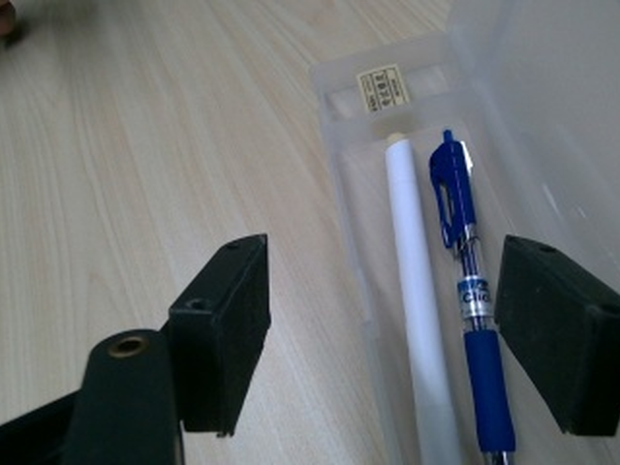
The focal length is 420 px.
what is distance of the white pen at <413, 281> to the camera
(in centimeters) Roughly is fine. Answer: 16 centimeters
Report the point-to-point distance between the white pen at <413, 281> and the small labelled eraser at <382, 88>. (in centimeters) Roughly is fine. Answer: 10 centimeters
Can you tell if point <425, 212> is more than 9 centimeters away from the camera? Answer: yep
How far away does the blue pen at <469, 291> sit from the point where this was shot (centimeters)? Roughly is fine. Answer: 15 centimeters
Tell me the distance between the camera and point <18, 132>. (in centimeters) Roughly is fine. Answer: 28 centimeters
Which of the two, point <330, 49> or the small labelled eraser at <382, 88>, is further from the camera? Answer: point <330, 49>
